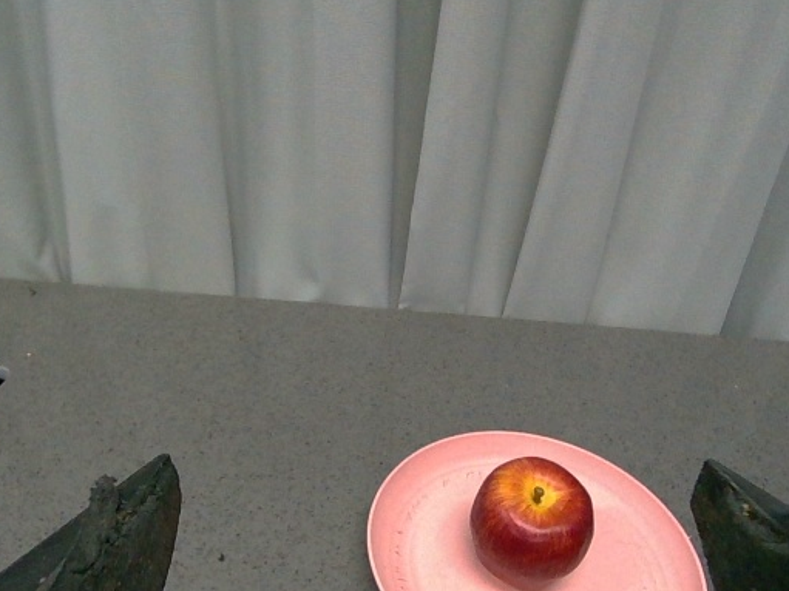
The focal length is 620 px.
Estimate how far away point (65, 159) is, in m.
0.678
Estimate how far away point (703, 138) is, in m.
0.618
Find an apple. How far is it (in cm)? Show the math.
Location: (530, 522)
Endpoints: (500, 578), (561, 468)
Size in pixels = √((561 − 500)² + (578 − 468)²) = 126 px
Real size ≈ 8.1 cm
Depth = focal length × real size ÷ size in pixels = 620 × 8.1 ÷ 126 = 39.9 cm
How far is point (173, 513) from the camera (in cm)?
9.8
